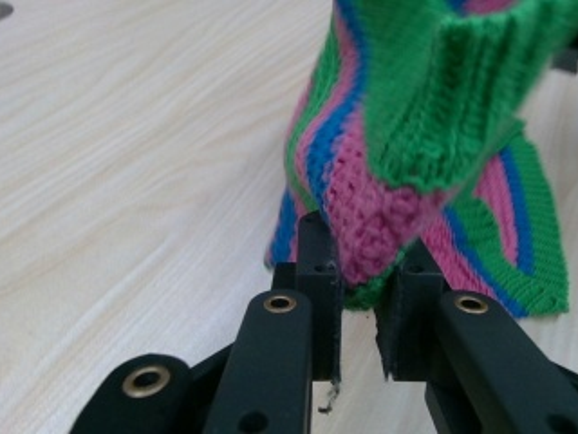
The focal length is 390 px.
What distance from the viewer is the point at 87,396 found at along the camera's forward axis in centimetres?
14.1

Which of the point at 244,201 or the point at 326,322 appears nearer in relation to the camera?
the point at 326,322

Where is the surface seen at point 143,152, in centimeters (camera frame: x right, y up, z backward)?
(-8.1, 3.6, -22.5)

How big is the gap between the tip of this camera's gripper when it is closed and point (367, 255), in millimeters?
31

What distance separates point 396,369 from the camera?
0.268 feet

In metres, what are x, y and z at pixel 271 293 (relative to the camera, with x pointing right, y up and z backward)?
(-0.003, -0.015, -0.078)

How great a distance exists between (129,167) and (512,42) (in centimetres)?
19.9

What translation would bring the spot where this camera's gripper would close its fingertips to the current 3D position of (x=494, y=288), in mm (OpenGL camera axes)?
(73, -24, -55)

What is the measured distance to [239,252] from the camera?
18.2cm

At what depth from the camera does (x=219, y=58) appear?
0.967 feet

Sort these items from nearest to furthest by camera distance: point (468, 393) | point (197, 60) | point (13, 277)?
point (468, 393) → point (13, 277) → point (197, 60)

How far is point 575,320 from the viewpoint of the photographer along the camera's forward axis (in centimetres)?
16.1

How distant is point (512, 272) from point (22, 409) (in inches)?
7.83

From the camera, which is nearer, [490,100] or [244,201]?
[490,100]

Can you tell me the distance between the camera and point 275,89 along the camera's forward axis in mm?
271

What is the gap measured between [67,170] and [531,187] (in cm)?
24.8

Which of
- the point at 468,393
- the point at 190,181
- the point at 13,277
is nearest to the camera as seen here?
the point at 468,393

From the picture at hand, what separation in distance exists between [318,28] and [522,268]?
25.9 centimetres

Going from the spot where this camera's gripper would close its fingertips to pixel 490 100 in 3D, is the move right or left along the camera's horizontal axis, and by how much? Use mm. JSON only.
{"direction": "right", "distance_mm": 17}

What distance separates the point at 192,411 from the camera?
61 millimetres

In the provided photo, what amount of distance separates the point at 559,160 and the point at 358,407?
7.81 inches

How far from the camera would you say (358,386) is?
144 mm

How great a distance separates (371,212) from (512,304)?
0.402 feet

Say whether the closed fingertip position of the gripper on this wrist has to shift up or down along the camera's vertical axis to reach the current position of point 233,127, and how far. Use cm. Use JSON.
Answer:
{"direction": "up", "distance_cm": 6.2}

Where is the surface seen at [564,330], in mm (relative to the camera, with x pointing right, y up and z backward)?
(118, -48, -158)

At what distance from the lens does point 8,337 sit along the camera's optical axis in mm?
155

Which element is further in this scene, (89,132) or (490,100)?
(89,132)
